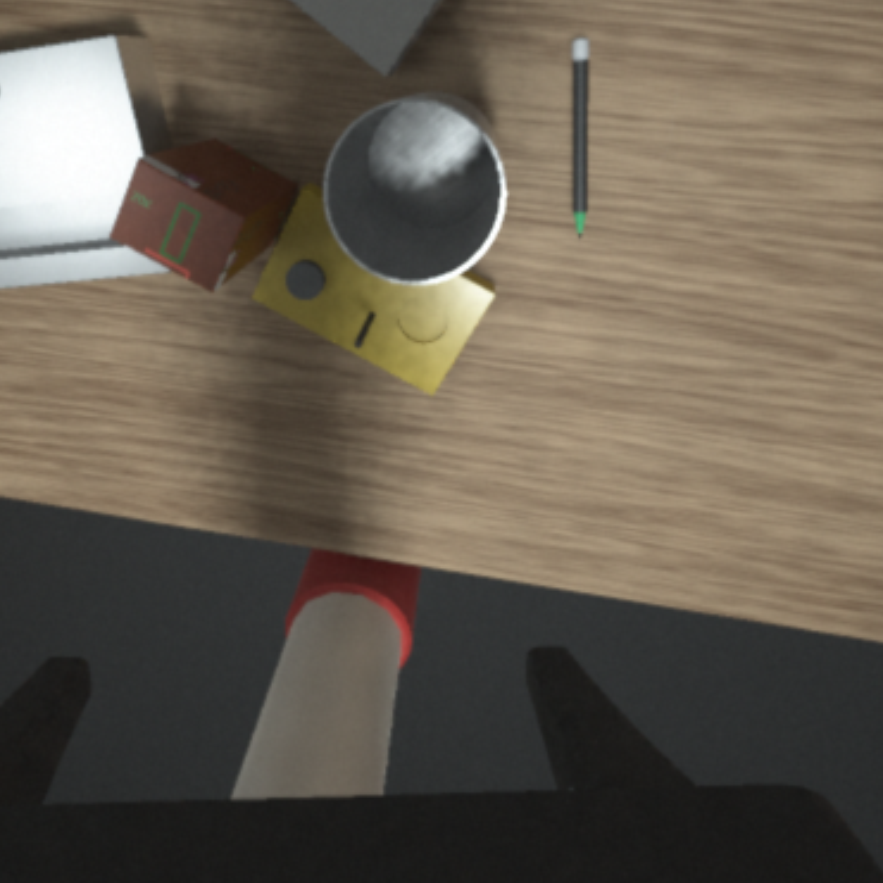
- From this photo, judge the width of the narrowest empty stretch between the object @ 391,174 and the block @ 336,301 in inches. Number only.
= 0.2
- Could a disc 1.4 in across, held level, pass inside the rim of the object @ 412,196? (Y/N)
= Y
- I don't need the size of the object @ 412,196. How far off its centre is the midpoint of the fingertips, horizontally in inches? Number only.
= 1.6
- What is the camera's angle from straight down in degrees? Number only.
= 27
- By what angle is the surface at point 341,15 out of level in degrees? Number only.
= 0
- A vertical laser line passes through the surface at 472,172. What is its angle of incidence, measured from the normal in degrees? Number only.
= 0
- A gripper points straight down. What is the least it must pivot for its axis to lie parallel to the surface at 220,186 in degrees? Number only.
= 0
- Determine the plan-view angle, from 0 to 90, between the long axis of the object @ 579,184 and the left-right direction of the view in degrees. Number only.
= 86
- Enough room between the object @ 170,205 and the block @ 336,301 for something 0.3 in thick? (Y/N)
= N
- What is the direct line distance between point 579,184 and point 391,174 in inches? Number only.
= 4.0
